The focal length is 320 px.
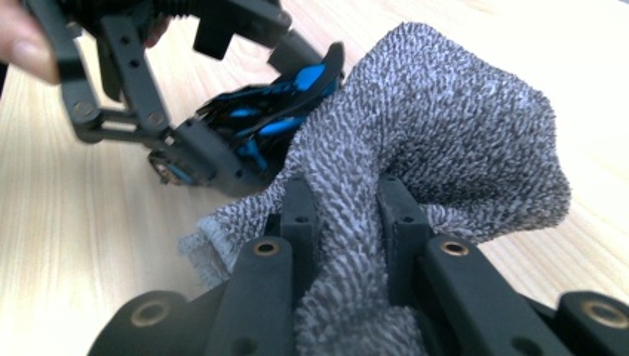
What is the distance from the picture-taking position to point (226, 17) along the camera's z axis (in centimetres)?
15.6

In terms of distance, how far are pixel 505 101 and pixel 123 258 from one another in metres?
0.22

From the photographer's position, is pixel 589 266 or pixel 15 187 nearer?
pixel 589 266

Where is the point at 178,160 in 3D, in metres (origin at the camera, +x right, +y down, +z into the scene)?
(-0.054, -0.007, 0.129)

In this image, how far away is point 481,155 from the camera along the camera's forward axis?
0.10m

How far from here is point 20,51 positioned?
0.368ft

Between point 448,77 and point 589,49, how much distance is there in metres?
0.28

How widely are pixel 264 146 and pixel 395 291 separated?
8.0cm

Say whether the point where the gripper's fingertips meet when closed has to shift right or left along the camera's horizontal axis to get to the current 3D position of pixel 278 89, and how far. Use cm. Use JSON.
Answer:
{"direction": "left", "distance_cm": 2.5}

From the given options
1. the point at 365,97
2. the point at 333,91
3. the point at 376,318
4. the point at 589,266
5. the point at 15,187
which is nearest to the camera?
the point at 376,318

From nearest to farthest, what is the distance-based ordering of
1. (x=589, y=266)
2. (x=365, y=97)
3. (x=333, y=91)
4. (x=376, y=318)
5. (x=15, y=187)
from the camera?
(x=376, y=318)
(x=365, y=97)
(x=333, y=91)
(x=589, y=266)
(x=15, y=187)

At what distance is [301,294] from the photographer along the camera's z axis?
0.07 meters

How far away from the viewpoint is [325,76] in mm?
142

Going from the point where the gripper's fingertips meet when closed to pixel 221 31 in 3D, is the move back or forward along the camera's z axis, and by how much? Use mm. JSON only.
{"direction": "forward", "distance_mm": 54}

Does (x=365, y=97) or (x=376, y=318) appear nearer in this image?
(x=376, y=318)

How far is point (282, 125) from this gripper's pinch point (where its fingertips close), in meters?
0.04

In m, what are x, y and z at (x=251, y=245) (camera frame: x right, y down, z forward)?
(-0.014, 0.015, 0.072)

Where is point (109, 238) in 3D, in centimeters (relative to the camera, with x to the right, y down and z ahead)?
(-13.6, 4.0, 21.3)

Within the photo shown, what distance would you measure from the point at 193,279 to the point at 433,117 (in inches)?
6.37

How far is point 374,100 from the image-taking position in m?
0.10

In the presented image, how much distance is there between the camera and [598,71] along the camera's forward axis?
259 mm

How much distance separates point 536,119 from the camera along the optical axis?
0.308 feet

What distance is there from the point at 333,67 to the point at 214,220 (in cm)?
8.5

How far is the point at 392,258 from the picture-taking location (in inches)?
3.02

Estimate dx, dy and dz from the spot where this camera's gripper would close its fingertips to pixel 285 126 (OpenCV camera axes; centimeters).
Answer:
(-2.0, -2.7, 1.9)

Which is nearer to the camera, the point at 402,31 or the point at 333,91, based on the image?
the point at 402,31
